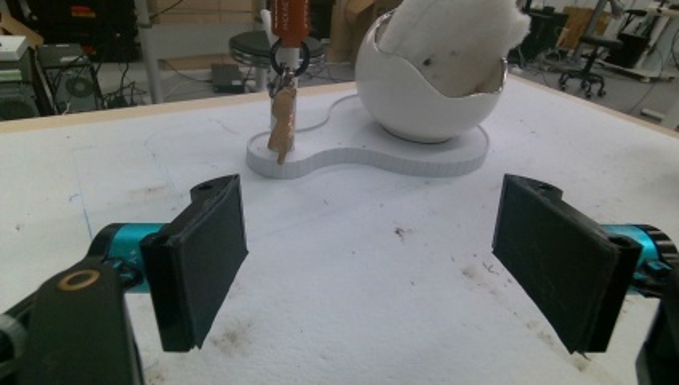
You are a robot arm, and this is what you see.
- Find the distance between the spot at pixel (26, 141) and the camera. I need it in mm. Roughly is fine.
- 271 mm
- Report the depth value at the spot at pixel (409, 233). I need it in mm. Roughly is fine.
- 235 mm
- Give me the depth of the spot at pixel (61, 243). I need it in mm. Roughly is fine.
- 191 mm
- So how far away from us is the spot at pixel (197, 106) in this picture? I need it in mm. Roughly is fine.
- 370 mm
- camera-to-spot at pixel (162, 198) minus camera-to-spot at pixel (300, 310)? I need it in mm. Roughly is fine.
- 61 mm
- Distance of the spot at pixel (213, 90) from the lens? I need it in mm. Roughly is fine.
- 2120 mm
